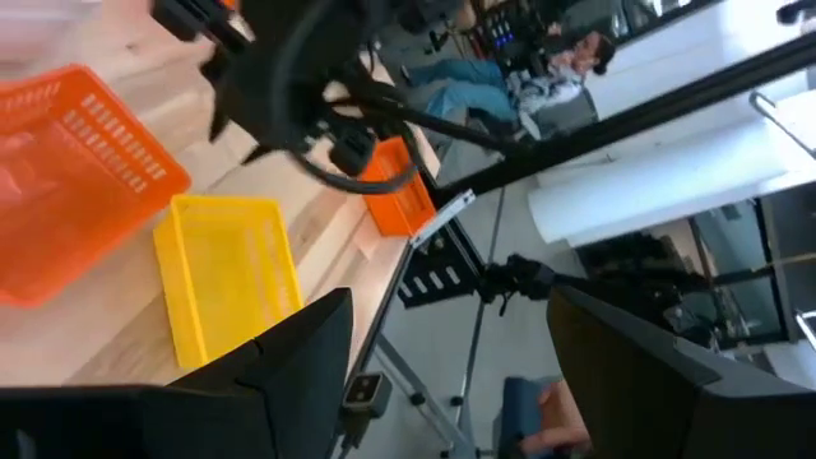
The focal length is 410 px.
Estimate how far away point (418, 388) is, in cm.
214.0
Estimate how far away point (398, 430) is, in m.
1.923
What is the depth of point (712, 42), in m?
4.338
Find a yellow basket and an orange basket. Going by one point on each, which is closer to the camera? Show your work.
Yellow basket: at (219, 236), depth ≈ 42.0 cm
Orange basket: at (92, 176), depth ≈ 34.1 cm
Comparison: 34.1 < 42.0
Closer: orange basket
